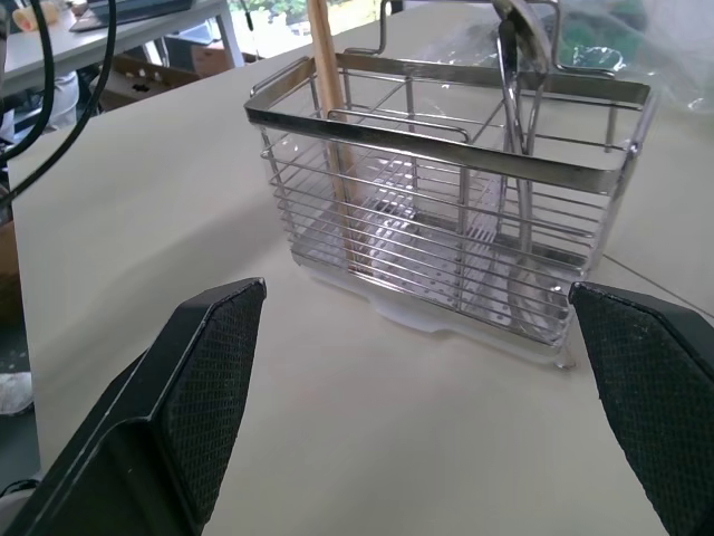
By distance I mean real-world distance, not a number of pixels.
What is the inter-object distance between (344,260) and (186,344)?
0.255m

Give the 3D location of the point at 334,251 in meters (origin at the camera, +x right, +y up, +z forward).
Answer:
(-0.013, 0.011, 0.325)

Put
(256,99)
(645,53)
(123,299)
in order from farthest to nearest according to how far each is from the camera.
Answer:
(645,53) > (123,299) > (256,99)

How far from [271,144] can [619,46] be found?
1.422ft

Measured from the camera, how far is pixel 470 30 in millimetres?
596

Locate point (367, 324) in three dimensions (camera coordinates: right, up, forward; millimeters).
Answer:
(11, -38, 297)

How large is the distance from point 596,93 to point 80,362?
359 millimetres

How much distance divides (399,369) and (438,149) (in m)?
0.138

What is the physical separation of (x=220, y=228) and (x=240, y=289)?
1.065 ft

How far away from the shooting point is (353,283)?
316 millimetres

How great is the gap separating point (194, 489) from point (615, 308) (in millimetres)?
80

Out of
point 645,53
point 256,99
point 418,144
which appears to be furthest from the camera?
point 645,53

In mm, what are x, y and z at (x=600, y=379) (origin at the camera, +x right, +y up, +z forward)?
(50, -23, 88)

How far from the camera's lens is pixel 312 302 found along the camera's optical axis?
318 mm

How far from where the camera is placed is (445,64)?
0.241m

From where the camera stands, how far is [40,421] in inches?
10.99

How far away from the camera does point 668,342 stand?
6.9cm

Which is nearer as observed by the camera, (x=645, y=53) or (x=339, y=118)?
(x=339, y=118)

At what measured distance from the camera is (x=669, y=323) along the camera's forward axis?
0.234 feet

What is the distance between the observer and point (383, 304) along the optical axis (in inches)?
12.02

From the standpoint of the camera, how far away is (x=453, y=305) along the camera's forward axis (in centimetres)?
28.1

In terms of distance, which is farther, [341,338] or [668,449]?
[341,338]
